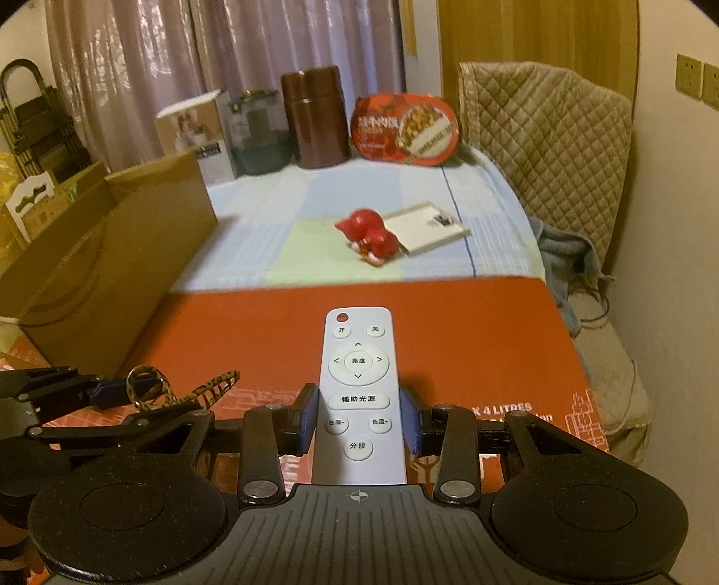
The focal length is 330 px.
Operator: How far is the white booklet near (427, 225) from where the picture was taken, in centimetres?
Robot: 40.7 cm
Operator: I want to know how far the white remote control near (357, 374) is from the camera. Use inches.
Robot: 5.9 in
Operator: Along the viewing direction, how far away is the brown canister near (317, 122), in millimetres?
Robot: 535 mm
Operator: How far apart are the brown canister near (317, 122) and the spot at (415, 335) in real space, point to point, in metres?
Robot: 0.455 m
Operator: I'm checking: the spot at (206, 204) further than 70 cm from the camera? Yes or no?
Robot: no
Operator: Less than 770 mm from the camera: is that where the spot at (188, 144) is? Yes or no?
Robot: yes
